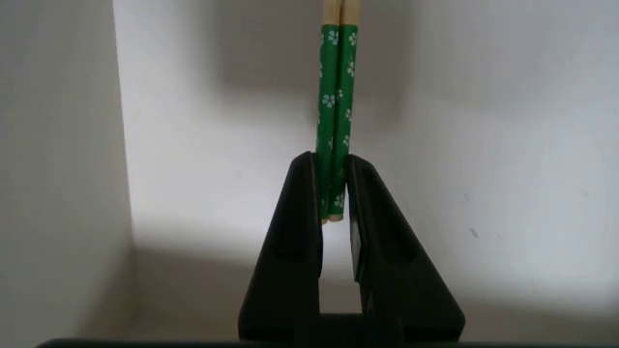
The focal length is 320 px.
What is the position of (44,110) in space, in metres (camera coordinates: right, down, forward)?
(-0.105, -0.025, 0.124)

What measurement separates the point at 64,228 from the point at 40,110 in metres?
0.055

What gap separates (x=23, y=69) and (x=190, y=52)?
0.068 metres

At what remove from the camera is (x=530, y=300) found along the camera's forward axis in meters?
0.199

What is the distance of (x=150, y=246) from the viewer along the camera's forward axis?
0.199 m

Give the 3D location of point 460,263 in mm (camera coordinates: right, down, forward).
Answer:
(94, 56, 193)

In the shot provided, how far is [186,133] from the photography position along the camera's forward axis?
0.567 ft

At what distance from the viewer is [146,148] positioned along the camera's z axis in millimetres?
176

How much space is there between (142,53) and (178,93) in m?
0.025

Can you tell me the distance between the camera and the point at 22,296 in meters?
0.128

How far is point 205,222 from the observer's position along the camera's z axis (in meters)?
0.191

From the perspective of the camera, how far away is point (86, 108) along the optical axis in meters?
0.145

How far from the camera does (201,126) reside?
0.171 m

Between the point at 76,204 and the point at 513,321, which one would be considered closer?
the point at 76,204

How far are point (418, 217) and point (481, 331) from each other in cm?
10.3

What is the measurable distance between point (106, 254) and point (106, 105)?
83 mm

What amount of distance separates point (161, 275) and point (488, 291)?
0.212 metres

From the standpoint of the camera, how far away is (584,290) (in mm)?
194

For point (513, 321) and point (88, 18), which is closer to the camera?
point (88, 18)

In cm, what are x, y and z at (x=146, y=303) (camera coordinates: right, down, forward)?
(-11.1, 8.9, 21.5)

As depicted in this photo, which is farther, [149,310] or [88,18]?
[149,310]
